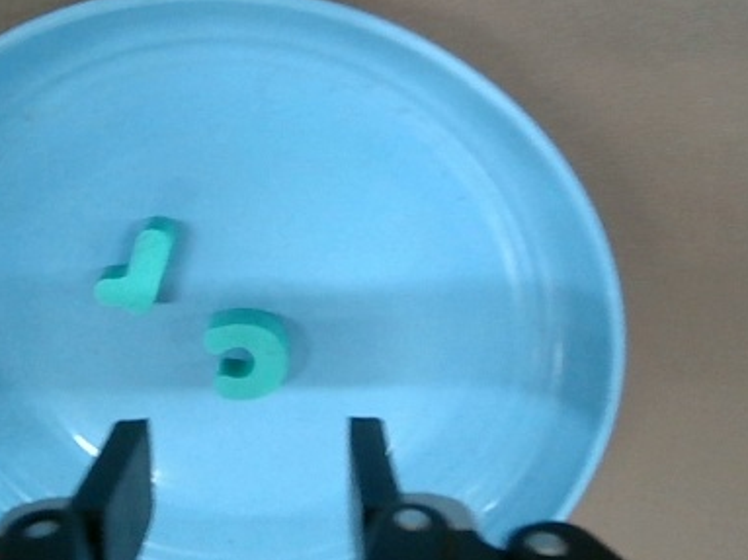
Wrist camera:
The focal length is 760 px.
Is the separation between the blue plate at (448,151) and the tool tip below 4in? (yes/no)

Yes.

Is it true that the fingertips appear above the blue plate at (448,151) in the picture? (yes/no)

No.

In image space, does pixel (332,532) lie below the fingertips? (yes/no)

Yes.

